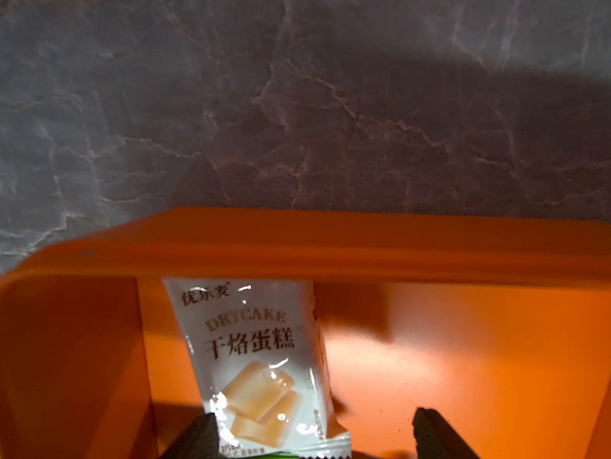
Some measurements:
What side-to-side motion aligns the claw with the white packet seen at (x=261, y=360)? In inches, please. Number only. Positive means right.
-0.7

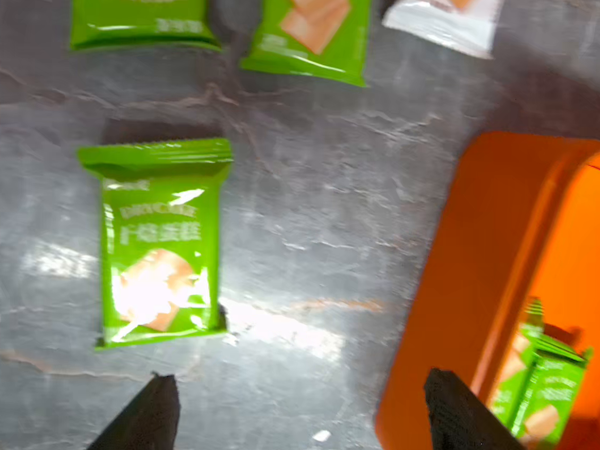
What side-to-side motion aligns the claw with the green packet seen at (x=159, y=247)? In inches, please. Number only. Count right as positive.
-2.3

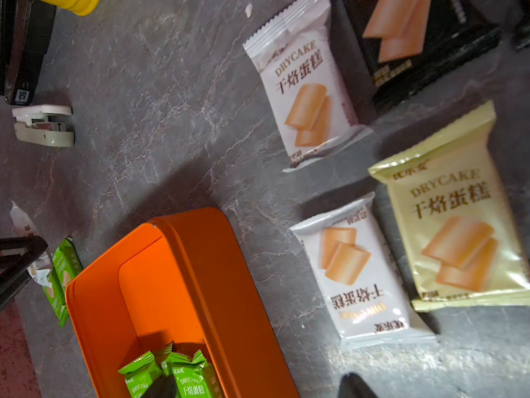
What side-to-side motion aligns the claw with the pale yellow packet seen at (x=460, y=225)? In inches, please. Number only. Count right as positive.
3.7

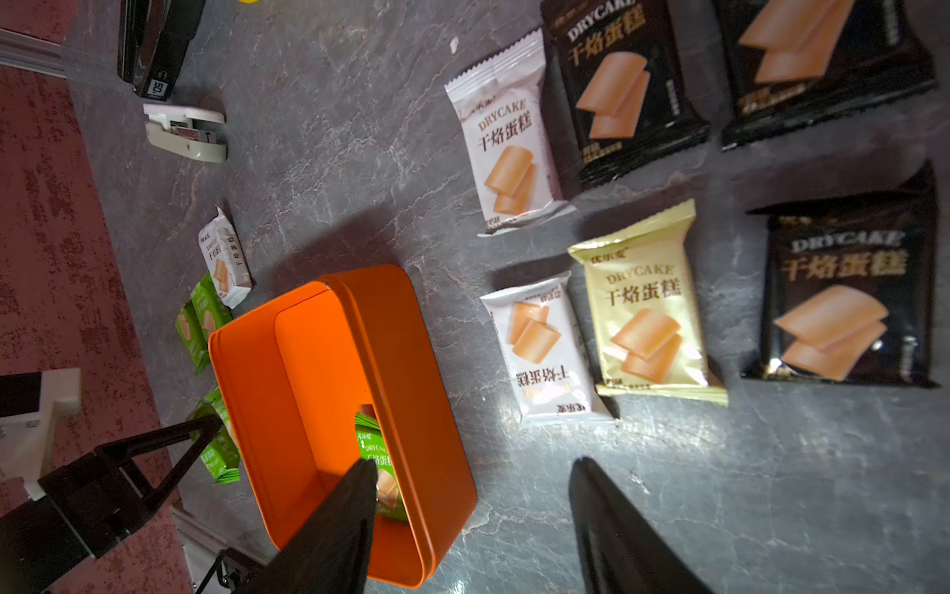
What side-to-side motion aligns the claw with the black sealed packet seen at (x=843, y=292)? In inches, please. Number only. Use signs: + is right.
5.3

